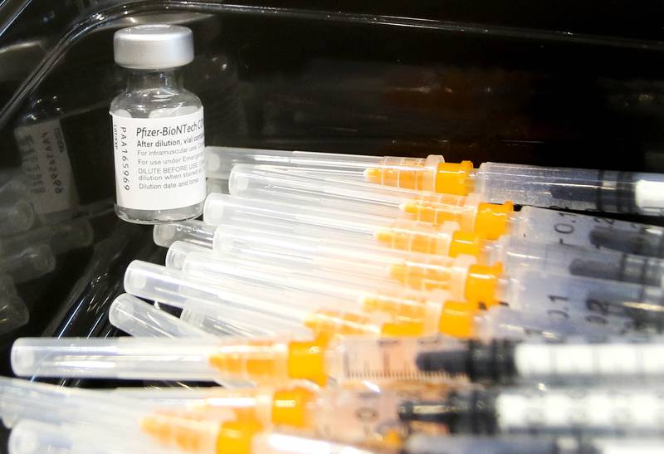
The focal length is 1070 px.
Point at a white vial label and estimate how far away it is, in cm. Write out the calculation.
Position in the image: (159, 161)
Edge pixels: (148, 209), (170, 117)
Size in pixels = √((170 - 148)² + (209 - 117)²) = 95 px
Actual size ≈ 1.8 cm
Depth = focal length × actual size / size in pixels = 1070 × 1.8 / 95 = 20.3 cm
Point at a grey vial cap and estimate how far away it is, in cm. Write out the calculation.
Position in the image: (153, 46)
Edge pixels: (114, 48), (192, 45)
Size in pixels = √((192 - 114)² + (48 - 45)²) = 78 px
Actual size ≈ 1.4 cm
Depth = focal length × actual size / size in pixels = 1070 × 1.4 / 78 = 19.2 cm
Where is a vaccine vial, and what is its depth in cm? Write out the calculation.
Position in the image: (157, 129)
Edge pixels: (152, 26), (162, 222)
Size in pixels = √((162 - 152)² + (222 - 26)²) = 196 px
Actual size ≈ 3.6 cm
Depth = focal length × actual size / size in pixels = 1070 × 3.6 / 196 = 19.7 cm
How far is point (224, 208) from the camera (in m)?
0.206
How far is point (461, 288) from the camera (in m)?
0.178
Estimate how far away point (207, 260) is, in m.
0.195
